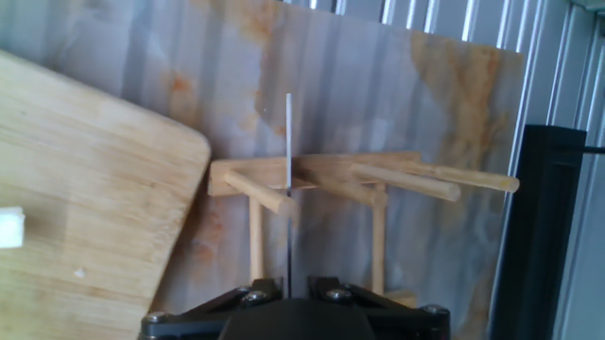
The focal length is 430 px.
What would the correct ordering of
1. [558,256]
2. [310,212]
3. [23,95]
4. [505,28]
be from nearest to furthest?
1. [23,95]
2. [310,212]
3. [505,28]
4. [558,256]

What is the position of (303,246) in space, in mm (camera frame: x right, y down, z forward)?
(-1, 57, 302)

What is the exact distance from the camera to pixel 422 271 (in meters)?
0.354

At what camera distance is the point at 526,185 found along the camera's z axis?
0.382 meters

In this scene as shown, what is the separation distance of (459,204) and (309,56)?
183mm

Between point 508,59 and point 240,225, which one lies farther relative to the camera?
point 508,59

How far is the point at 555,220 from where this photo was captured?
38.6cm

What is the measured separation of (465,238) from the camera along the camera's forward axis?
370 mm

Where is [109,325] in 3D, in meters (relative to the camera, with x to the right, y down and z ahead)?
(-0.107, 0.087, 0.234)

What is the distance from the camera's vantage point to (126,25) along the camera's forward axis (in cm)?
23.5

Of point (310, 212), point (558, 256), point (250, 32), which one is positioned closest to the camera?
point (250, 32)

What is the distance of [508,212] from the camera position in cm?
39.0

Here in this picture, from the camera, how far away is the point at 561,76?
1.316 feet

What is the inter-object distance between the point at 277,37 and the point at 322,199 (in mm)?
115

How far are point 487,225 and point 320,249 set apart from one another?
0.543 ft

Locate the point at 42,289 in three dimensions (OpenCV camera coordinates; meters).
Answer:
(-0.133, 0.063, 0.217)

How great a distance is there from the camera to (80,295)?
226 millimetres

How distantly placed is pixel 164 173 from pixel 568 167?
1.132 feet

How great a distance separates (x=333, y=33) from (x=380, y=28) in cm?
3.9

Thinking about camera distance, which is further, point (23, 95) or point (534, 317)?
point (534, 317)

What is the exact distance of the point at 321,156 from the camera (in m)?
0.289

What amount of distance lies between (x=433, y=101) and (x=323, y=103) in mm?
97

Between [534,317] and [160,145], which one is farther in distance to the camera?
[534,317]
